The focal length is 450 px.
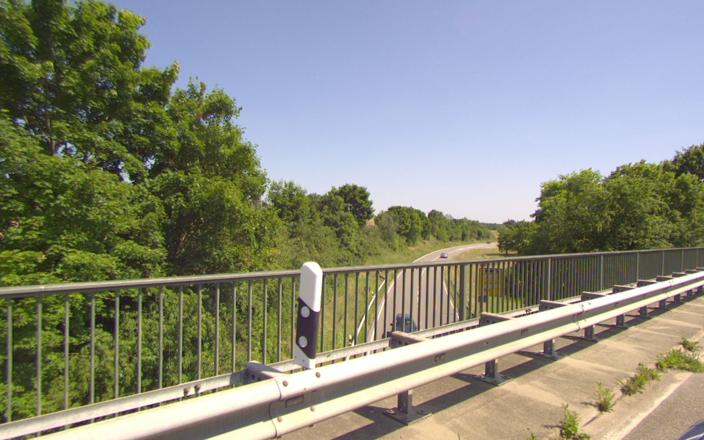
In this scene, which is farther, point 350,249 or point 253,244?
point 350,249

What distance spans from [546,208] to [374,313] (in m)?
17.4

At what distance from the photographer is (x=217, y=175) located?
16926 mm

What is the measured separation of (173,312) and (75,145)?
17.7 feet

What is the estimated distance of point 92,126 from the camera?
12497mm

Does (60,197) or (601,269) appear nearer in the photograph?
(601,269)

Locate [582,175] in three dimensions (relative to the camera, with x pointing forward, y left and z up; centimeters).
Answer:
(3390, -1662, 312)

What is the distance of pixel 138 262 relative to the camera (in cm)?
1156

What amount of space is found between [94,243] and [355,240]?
185 feet

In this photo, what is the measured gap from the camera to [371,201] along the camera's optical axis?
240ft

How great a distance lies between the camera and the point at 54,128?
37.6 ft

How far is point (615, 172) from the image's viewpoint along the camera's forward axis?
32.1m

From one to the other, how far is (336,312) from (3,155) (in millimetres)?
31958

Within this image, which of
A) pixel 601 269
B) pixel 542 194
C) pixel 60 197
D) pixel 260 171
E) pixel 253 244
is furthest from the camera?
pixel 542 194

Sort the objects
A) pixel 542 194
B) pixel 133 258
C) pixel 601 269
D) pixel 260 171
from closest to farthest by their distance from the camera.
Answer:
1. pixel 601 269
2. pixel 133 258
3. pixel 260 171
4. pixel 542 194

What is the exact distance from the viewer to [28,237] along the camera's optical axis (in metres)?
10.0

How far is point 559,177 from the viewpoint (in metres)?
35.3

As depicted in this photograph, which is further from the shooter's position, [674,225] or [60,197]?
[674,225]

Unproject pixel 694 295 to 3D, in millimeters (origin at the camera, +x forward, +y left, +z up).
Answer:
(10848, -7816, -1688)

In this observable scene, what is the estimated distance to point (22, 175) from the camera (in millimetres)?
10579

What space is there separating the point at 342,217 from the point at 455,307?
19.2m

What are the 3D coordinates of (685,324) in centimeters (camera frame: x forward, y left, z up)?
(747, -525, -160)

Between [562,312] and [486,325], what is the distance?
34069 millimetres
